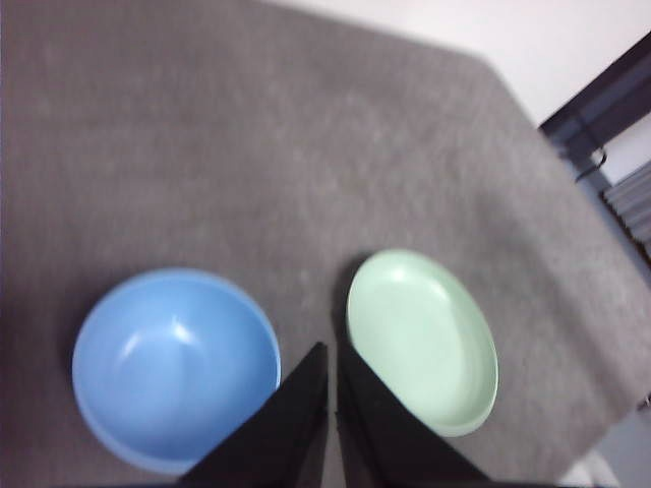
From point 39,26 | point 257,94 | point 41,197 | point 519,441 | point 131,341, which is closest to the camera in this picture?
point 131,341

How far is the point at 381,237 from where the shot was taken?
574mm

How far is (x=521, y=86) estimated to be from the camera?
122.0cm

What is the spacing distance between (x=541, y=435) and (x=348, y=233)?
0.329m

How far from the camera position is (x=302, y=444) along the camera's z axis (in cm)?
8.1

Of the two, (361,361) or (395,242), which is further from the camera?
(395,242)

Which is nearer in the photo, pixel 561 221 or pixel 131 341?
pixel 131 341

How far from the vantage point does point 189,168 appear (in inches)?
18.39

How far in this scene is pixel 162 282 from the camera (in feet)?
1.124

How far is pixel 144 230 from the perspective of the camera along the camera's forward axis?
1.335ft

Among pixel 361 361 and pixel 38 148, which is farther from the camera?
pixel 38 148

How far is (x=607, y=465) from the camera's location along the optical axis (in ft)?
1.907

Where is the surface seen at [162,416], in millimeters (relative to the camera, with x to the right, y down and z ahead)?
(-123, 124, 335)

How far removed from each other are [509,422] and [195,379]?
36.2 cm

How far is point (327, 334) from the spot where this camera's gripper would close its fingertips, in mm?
334

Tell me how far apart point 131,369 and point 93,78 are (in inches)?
11.68

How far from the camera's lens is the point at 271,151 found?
543 mm

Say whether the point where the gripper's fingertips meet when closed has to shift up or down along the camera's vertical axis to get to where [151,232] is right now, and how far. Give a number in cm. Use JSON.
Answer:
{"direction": "up", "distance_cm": 4.1}

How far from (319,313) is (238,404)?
0.133 m

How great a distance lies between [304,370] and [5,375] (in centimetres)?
29.4

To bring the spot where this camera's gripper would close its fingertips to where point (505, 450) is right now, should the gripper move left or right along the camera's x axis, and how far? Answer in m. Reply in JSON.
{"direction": "right", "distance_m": 0.185}

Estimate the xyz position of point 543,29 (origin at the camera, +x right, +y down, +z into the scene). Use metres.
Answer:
(0.488, -0.499, 1.078)

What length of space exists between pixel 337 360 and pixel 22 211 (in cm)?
29.3

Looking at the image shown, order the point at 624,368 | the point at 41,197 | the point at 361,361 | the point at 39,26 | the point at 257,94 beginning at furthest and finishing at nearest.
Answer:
the point at 624,368 → the point at 257,94 → the point at 39,26 → the point at 41,197 → the point at 361,361

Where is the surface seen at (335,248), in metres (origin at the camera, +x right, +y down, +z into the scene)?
(0.002, 0.004, 0.519)

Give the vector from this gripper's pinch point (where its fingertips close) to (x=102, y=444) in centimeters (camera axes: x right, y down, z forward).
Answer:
(-15.8, 10.7, 19.2)

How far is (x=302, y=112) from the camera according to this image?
615mm
